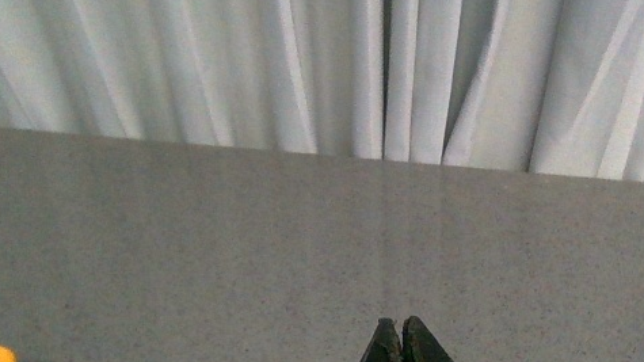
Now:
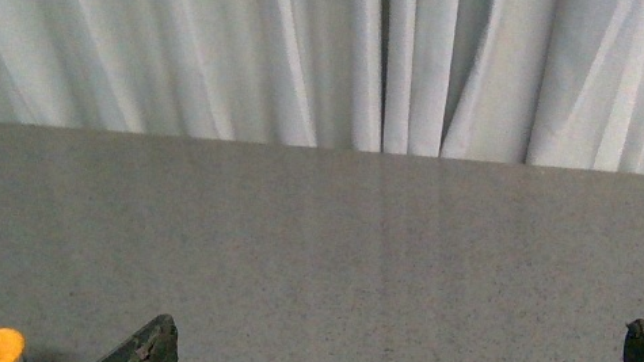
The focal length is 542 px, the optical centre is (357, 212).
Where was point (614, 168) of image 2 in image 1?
[619, 177]
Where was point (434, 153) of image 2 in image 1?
[436, 161]
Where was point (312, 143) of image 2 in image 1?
[312, 149]
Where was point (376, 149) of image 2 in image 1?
[377, 156]
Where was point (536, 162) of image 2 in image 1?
[539, 170]
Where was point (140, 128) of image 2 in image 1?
[138, 134]
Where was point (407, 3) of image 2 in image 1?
[409, 9]
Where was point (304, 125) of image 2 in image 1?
[304, 131]
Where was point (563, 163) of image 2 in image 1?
[566, 171]
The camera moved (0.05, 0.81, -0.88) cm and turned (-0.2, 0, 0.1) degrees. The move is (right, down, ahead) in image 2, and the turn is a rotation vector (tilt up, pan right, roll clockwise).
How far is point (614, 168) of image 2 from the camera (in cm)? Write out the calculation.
Same point in image 1: (619, 177)
Lens distortion: small
Without the rotation = (619, 177) rotated by (0.2, 0, -0.1) degrees = (619, 175)
Disparity in y = 175 - 168 = 7 px, too small to triangulate
Estimated depth ≈ 63.1 cm
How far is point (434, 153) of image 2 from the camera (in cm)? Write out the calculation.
Same point in image 1: (436, 161)
Lens distortion: small
Without the rotation = (436, 161) rotated by (0.2, 0, -0.1) degrees = (436, 159)
Disparity in y = 159 - 153 = 6 px, too small to triangulate
Estimated depth ≈ 67.2 cm
